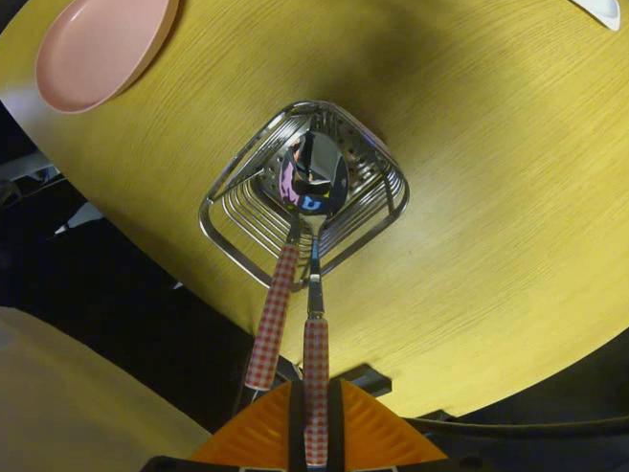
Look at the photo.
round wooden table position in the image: (516,222)
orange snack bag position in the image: not in view
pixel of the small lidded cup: no small lidded cup in view
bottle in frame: NO
